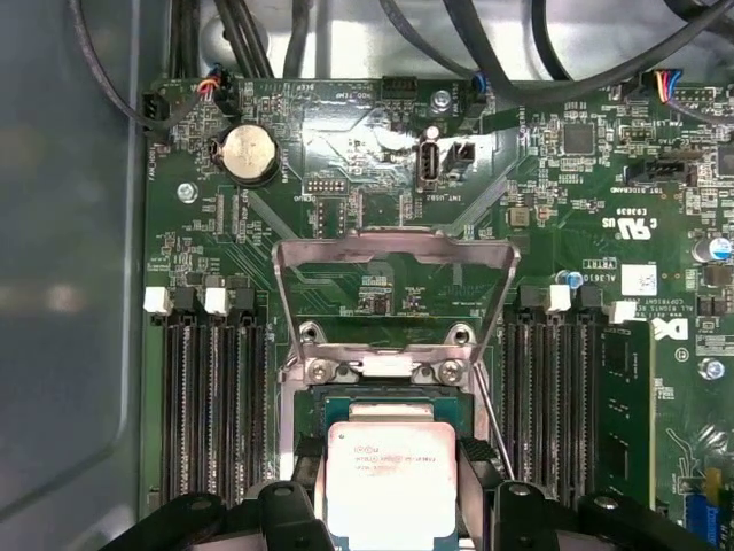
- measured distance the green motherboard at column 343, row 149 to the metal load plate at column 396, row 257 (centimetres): 4.5
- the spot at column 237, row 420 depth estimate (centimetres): 16.6
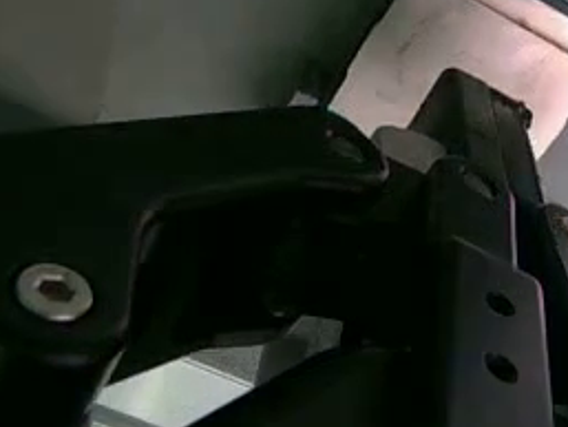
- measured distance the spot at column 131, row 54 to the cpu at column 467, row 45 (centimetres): 7.2
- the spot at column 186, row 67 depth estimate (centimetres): 19.0
